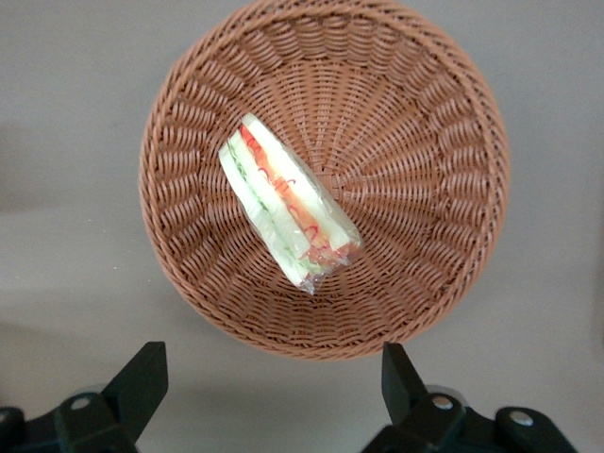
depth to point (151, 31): 0.32 m
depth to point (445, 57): 0.26 m
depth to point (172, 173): 0.31 m
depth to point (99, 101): 0.33 m
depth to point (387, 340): 0.31 m
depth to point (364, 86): 0.31 m
